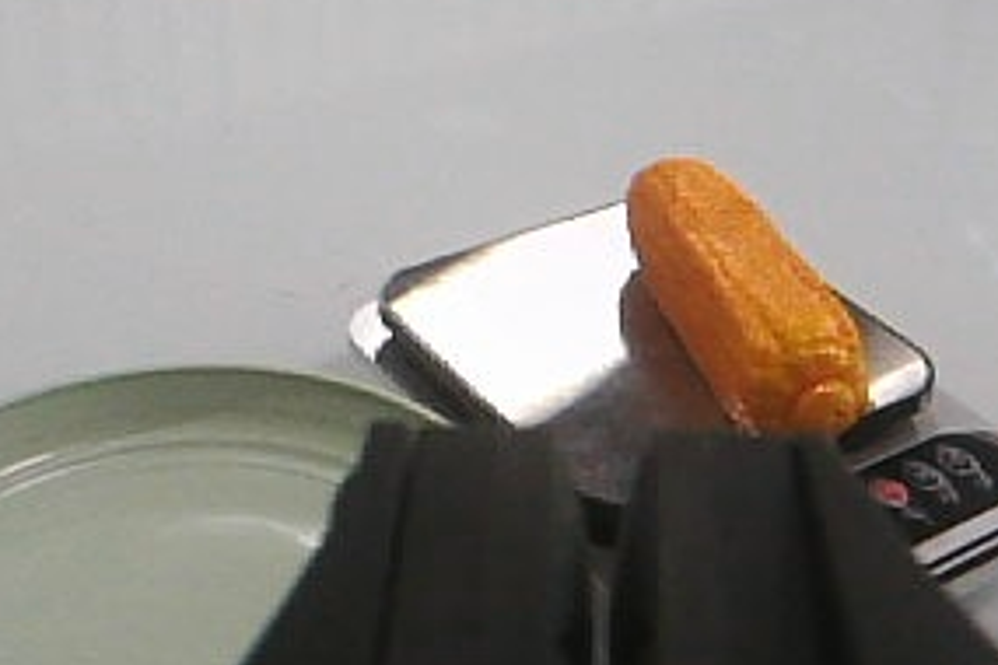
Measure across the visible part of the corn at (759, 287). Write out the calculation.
Actual span ≈ 4.3 cm
Opposite edges: (682, 339), (801, 260)
Apparent span = √((801 - 682)² + (339 - 260)²) = 143 px
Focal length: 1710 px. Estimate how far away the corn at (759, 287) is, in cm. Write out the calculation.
Depth = focal length × actual span / apparent span = 1710 × 4.3 / 143 = 51.4 cm
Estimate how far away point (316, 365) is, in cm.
57.9
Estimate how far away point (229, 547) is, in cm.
48.7
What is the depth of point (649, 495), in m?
0.11
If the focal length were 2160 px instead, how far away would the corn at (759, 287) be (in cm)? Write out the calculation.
Depth = focal length × actual span / apparent span = 2160 × 4.3 / 143 = 65.0 cm
